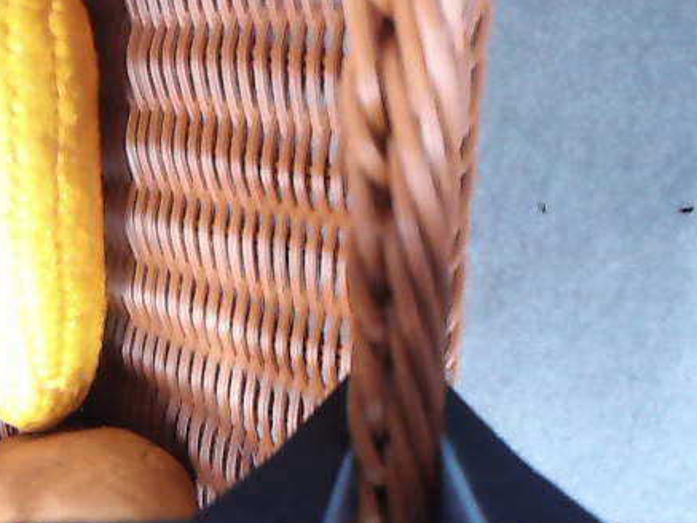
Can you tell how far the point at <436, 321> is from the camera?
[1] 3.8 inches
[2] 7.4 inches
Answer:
1
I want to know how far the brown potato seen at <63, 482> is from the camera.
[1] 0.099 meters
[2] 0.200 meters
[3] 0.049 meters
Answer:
2
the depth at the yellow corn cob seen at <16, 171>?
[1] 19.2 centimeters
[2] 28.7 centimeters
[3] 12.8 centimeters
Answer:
1
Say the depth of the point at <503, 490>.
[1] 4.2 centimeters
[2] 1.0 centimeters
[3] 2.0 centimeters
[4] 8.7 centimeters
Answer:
4
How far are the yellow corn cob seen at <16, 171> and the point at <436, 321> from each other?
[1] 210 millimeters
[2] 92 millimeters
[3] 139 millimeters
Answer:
3
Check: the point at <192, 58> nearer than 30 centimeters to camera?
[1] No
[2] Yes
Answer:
2
